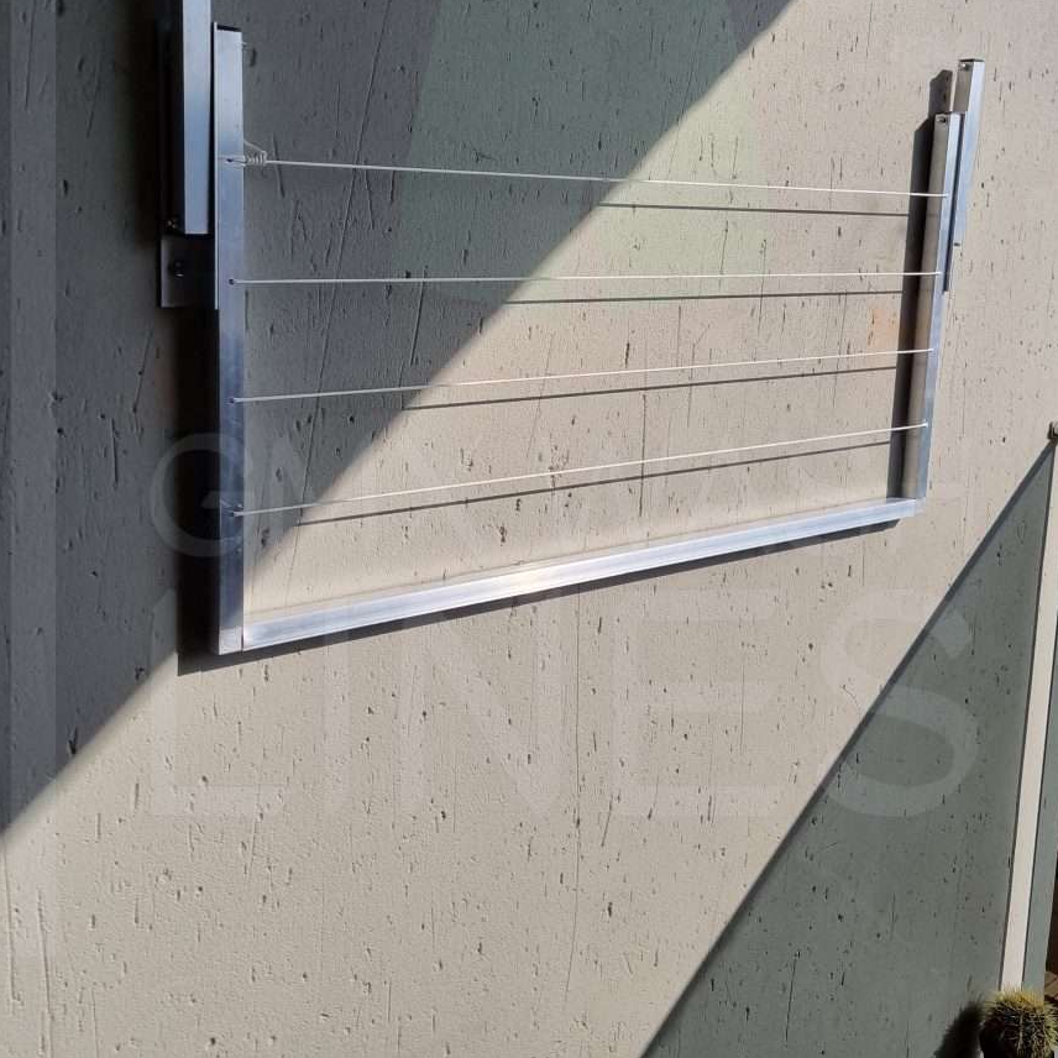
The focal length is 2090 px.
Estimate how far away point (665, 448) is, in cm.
315.2
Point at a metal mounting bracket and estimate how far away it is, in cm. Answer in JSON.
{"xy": [187, 125], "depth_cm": 251.4}
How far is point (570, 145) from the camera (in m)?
2.94
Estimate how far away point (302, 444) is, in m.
2.74
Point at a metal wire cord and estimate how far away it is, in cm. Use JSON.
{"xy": [574, 178], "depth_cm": 292.8}
